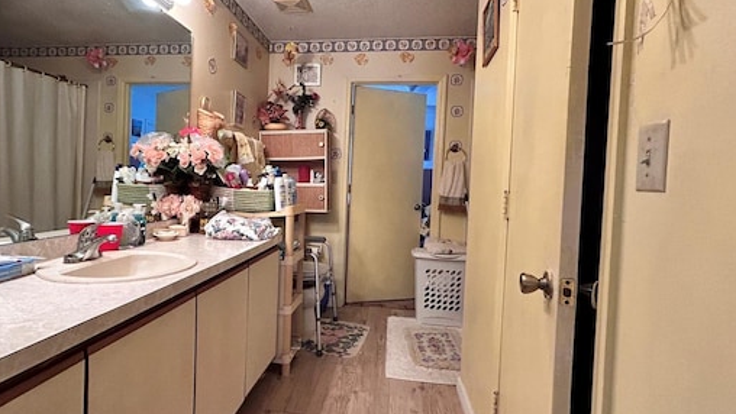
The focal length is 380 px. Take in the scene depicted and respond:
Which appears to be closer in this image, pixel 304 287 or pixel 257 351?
pixel 257 351

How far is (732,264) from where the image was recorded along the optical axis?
49cm

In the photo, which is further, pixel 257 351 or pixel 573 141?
pixel 257 351

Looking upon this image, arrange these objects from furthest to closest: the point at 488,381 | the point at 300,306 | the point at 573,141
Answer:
the point at 300,306
the point at 488,381
the point at 573,141

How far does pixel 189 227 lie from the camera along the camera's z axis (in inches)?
74.2

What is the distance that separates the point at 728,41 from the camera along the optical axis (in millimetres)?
504

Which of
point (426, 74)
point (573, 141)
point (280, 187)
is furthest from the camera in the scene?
point (426, 74)

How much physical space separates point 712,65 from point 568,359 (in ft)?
1.81

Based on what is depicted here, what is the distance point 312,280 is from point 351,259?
83cm

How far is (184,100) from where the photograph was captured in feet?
6.43

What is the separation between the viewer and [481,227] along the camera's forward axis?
1.82m

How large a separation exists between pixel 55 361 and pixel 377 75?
3058mm

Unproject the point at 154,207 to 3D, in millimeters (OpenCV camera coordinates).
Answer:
(-1052, 2, 1790)

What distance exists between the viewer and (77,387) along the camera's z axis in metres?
0.73

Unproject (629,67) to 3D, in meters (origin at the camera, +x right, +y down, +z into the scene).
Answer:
(0.46, -0.25, 0.71)

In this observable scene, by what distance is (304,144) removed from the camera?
10.2ft

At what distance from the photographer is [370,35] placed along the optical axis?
3.17m

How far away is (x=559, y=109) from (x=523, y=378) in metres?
0.71

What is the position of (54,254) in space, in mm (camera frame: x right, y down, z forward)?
(-1090, 163, 1240)

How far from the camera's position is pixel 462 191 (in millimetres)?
3195

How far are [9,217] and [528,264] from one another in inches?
61.4

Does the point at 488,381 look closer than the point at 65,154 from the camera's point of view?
No

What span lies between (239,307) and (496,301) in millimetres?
1004
